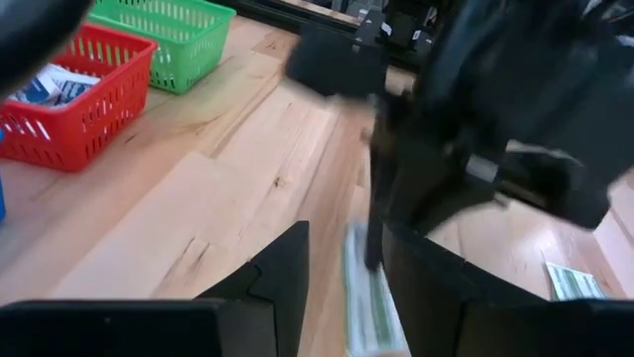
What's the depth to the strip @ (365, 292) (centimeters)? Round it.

I'd say 20 centimeters.

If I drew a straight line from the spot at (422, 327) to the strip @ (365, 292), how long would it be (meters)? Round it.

It's about 0.12 meters.

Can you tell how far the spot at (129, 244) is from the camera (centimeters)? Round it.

18 centimeters, roughly.

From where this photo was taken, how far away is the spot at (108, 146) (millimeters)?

About 237 millimeters from the camera.

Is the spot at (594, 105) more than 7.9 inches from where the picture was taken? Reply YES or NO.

NO

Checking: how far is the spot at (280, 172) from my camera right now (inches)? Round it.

Around 10 inches.

